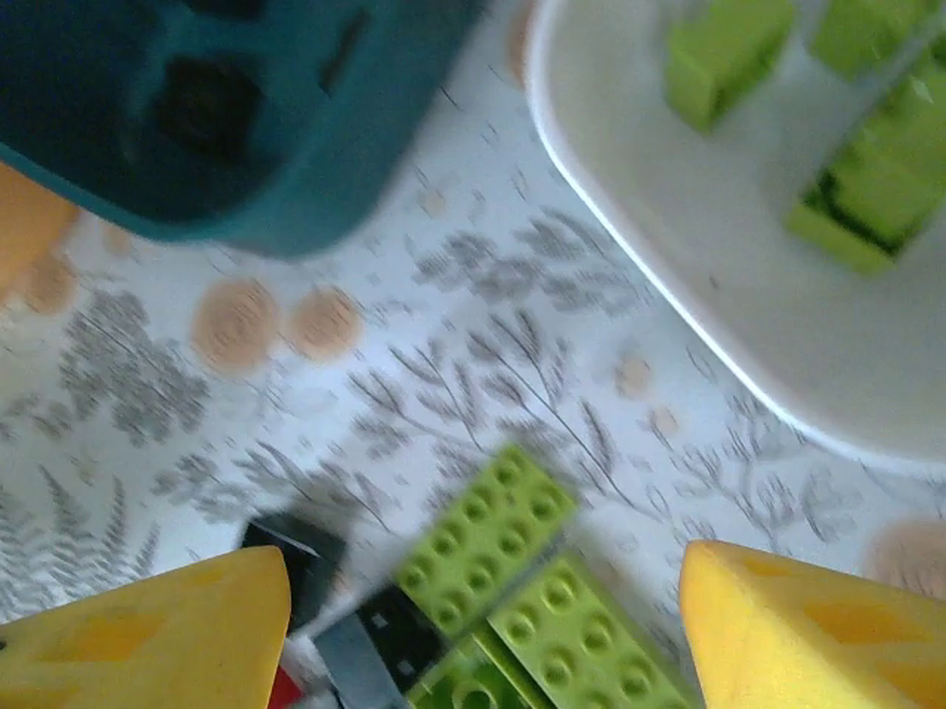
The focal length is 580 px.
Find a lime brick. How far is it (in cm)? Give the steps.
Pixel: (513, 508)
Edge pixels: (422, 609), (546, 474)
Apparent span = sqrt((546 - 422)^2 + (609 - 474)^2) = 183 px
Physical span: about 6.2 cm
Distance from the camera = focal length * physical span / apparent span = 580 * 6.2 / 183 = 19.7 cm
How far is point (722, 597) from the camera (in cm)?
7.9
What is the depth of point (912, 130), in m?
0.132
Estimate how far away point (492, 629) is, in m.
0.181
